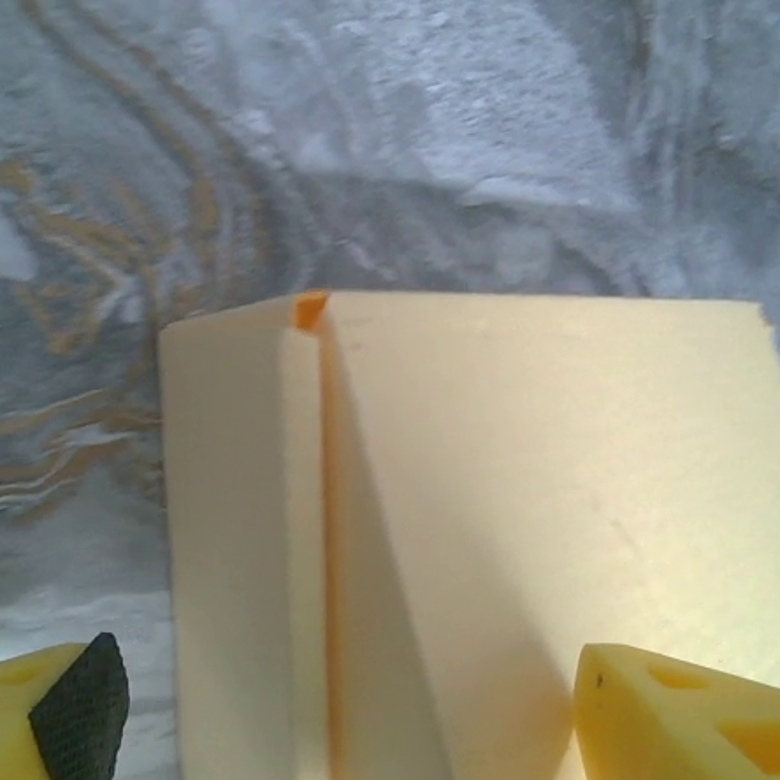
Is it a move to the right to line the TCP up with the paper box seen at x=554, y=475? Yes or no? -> Yes.
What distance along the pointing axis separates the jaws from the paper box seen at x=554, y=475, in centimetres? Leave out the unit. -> 2.2
